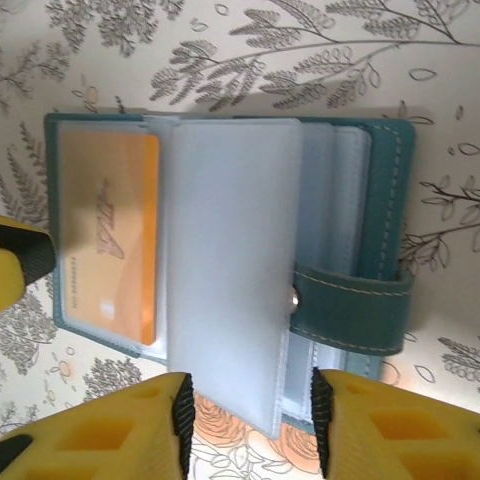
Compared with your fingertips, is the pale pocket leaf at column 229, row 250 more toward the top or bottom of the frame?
Top

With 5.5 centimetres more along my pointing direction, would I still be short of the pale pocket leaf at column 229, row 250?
No

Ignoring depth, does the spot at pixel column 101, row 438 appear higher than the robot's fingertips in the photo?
No

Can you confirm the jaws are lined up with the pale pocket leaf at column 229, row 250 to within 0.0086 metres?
No

